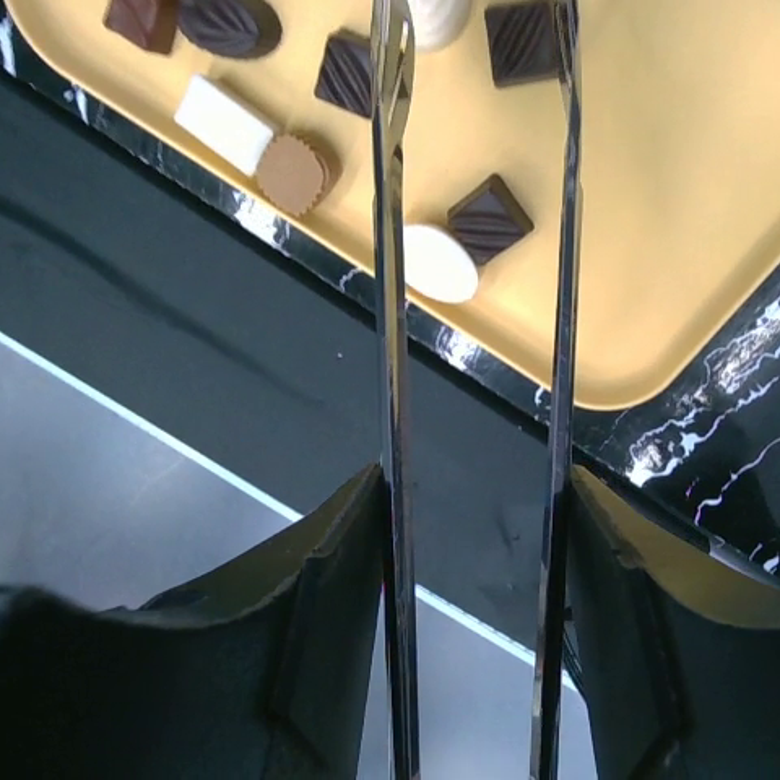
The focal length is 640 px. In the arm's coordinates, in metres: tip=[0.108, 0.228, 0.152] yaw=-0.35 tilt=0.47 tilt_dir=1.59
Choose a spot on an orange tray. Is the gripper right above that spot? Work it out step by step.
Orange tray: pixel (732, 114)
Spot straight below the gripper: (535, 306)
Gap right in the image ≈ 0.070 m
Gap up in the image ≈ 0.076 m
Image right, in the arm's axes = (cos(yaw), sin(yaw)) = (cos(-0.35), sin(-0.35)) = (0.939, -0.343)
Image up, in the arm's axes = (-sin(yaw), cos(yaw)) = (0.343, 0.939)
Move = gap right × image right + gap up × image up = 0.070 × (0.939, -0.343) + 0.076 × (0.343, 0.939) = (0.092, 0.047) m
Goal = tip + move = (0.108, 0.228) + (0.092, 0.047) = (0.200, 0.275) m
Length of the move = √(0.092² + 0.047²) = 0.103 m
Lined up (within 0.02 m)? 0.103 ≥ 0.02, so no
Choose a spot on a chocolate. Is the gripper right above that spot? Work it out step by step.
Chocolate: pixel (486, 220)
Spot straight below the gripper: (535, 306)
Gap right in the image ≈ -0.018 m
Gap up in the image ≈ 0.038 m
Image right, in the arm's axes = (cos(yaw), sin(yaw)) = (cos(-0.35), sin(-0.35)) = (0.939, -0.343)
Image up, in the arm's axes = (-sin(yaw), cos(yaw)) = (0.343, 0.939)
Move = gap right × image right + gap up × image up = -0.018 × (0.939, -0.343) + 0.038 × (0.343, 0.939) = (-0.004, 0.042) m
Goal = tip + move = (0.108, 0.228) + (-0.004, 0.042) = (0.104, 0.270) m
Length of the move = √((-0.004)² + 0.042²) = 0.042 m
Lined up (within 0.02 m)? 0.042 ≥ 0.02, so no
